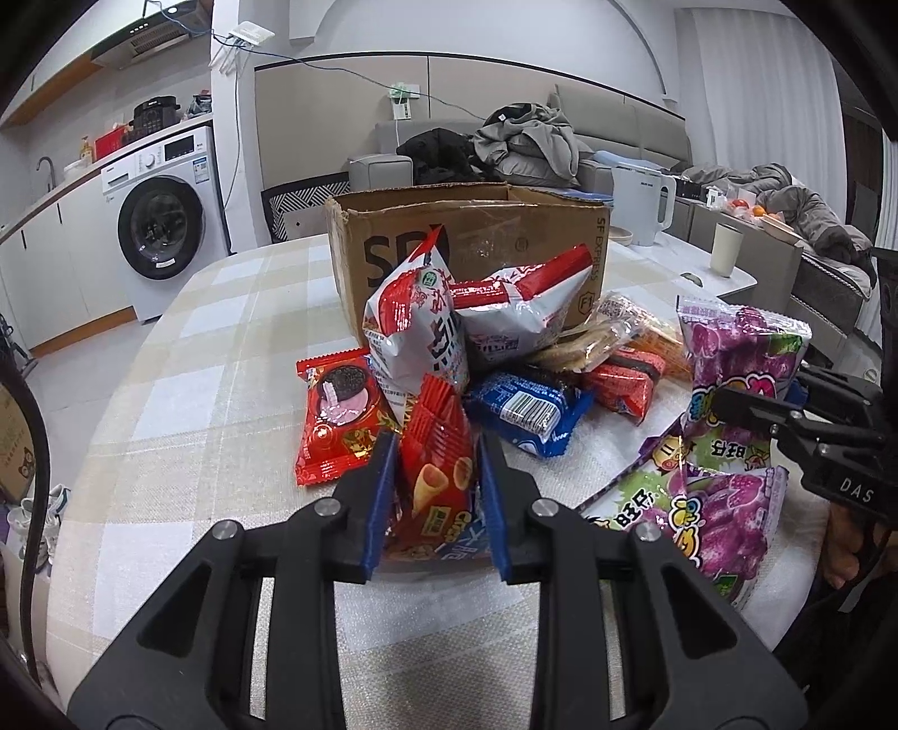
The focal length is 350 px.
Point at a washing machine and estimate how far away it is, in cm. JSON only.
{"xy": [163, 194], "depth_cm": 102.7}
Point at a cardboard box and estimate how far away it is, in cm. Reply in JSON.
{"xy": [497, 224], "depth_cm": 20.7}
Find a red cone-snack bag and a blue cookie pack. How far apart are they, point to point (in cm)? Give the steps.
Red cone-snack bag: at (438, 445), depth: about 10.7 cm
Blue cookie pack: at (534, 411), depth: about 17.1 cm
Difference across the image: about 4.9 cm
Depth difference = 17.1 - 10.7 = 6.4 cm
Distance = sqrt(difference across the image^2 + depth difference^2) = sqrt(4.9^2 + 6.4^2) = 8.1 cm
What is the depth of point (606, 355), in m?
0.179
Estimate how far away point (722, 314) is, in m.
0.143
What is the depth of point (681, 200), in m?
1.015
